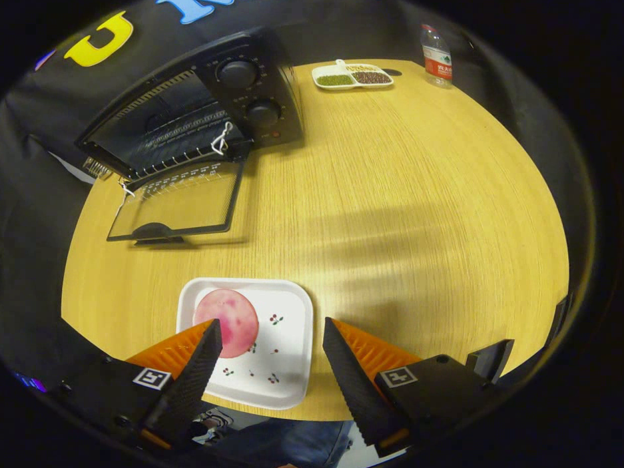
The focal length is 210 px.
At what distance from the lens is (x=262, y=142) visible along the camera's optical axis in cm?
25.2

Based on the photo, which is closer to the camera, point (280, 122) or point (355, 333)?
point (355, 333)

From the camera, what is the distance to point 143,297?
21.7 cm

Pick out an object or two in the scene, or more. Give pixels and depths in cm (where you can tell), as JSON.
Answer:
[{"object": "thin wire clip", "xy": [221, 140]}, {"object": "table", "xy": [410, 212], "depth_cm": 19.1}, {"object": "toaster oven", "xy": [217, 105]}, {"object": "divided dish", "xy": [353, 76]}, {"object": "white plate", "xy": [292, 305], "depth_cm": 18.1}, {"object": "bottle", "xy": [436, 57]}]

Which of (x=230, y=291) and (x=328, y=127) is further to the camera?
(x=328, y=127)

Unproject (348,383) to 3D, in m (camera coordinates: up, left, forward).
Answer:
(-0.084, -0.023, 0.080)

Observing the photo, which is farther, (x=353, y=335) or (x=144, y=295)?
(x=144, y=295)

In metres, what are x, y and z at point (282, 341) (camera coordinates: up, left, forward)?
(-0.111, 0.023, 0.169)

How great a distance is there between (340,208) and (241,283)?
12.6cm

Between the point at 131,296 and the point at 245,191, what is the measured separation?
0.831ft

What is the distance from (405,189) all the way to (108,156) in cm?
43.2

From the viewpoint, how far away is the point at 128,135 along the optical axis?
0.239 metres

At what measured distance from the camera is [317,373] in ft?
0.498

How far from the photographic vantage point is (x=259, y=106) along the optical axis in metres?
0.182

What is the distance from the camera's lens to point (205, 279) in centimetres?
19.5

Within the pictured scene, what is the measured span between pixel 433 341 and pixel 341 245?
0.138 meters

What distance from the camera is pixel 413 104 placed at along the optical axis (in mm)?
245

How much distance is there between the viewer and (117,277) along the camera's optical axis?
0.797 feet
